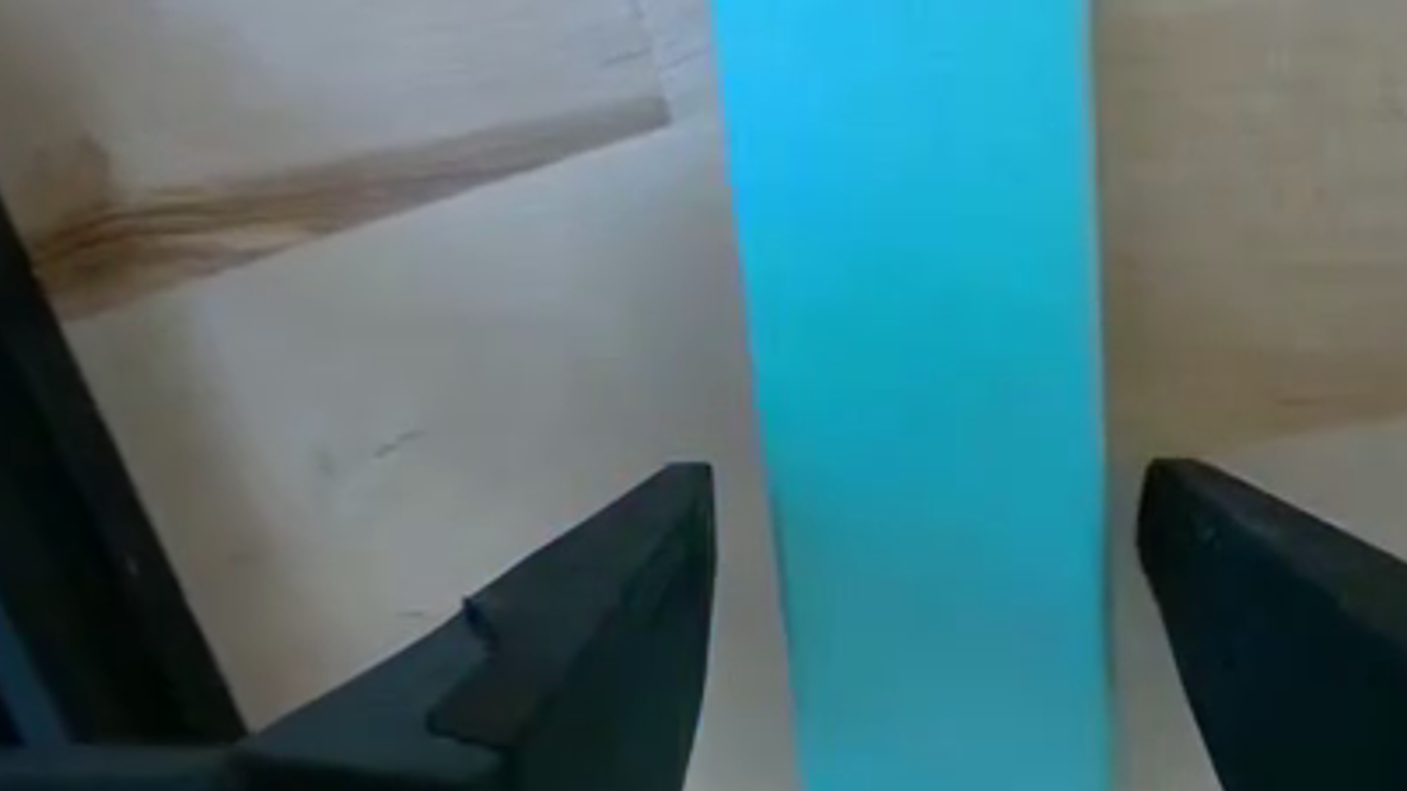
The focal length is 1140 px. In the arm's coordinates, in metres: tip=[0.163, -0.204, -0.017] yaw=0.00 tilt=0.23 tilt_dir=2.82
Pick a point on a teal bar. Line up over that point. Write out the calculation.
Teal bar: pixel (908, 348)
Spot straight below the gripper: (955, 518)
Gap right in the image ≈ -0.002 m
Gap up in the image ≈ 0.022 m
Image right, in the arm's axes = (cos(yaw), sin(yaw)) = (cos(0.00), sin(0.00)) = (1.000, 0.000)
Image up, in the arm's axes = (-sin(yaw), cos(yaw)) = (0.000, 1.000)
Move = gap right × image right + gap up × image up = -0.002 × (1.000, 0.000) + 0.022 × (0.000, 1.000) = (-0.002, 0.022) m
Goal = tip + move = (0.163, -0.204) + (-0.002, 0.022) = (0.161, -0.182) m
Length of the move = √((-0.002)² + 0.022²) = 0.022 m
Lined up before the move (within 0.02 m)? 0.022 ≥ 0.02, so no
